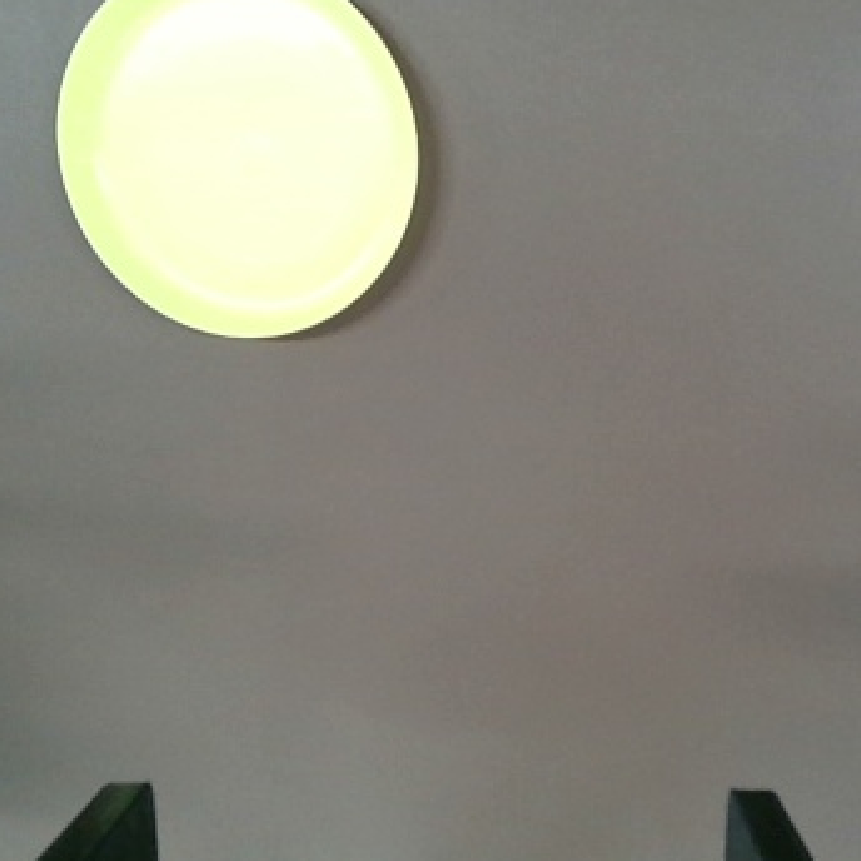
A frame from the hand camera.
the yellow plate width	18.6 centimetres
